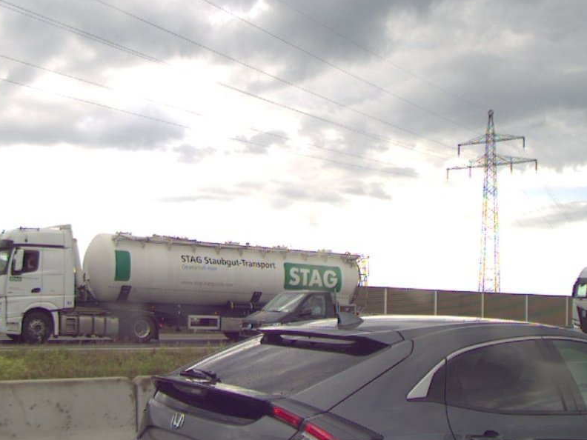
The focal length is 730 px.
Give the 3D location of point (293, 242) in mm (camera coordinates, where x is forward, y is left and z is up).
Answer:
(31161, 27, -934)

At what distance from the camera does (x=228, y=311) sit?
27886mm

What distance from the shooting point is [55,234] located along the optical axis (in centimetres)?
2400

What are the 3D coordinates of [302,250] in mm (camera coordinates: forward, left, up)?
(30746, -331, -1222)

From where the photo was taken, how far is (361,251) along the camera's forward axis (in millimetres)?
32276

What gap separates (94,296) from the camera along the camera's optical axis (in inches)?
1001

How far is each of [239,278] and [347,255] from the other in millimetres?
5783

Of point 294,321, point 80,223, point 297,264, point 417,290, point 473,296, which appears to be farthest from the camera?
point 473,296

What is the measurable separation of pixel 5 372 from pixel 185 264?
24873 millimetres

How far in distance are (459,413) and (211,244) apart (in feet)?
82.2

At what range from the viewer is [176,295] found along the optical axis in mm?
27134

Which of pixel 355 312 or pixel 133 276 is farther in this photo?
pixel 133 276

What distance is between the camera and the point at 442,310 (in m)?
53.5

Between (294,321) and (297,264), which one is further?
(297,264)

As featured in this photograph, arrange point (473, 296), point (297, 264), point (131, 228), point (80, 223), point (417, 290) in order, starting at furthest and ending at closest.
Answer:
point (473, 296) → point (417, 290) → point (297, 264) → point (131, 228) → point (80, 223)

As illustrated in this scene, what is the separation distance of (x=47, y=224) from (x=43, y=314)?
2.97 metres

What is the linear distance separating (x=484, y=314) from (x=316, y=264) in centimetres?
2925

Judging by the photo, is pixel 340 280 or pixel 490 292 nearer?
pixel 340 280

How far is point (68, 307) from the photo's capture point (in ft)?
81.0

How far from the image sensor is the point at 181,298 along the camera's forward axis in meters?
27.3

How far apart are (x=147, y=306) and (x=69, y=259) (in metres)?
3.69

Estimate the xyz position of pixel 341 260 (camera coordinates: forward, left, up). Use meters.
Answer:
(31.64, -2.00, -1.70)

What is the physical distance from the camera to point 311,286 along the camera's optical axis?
1201 inches
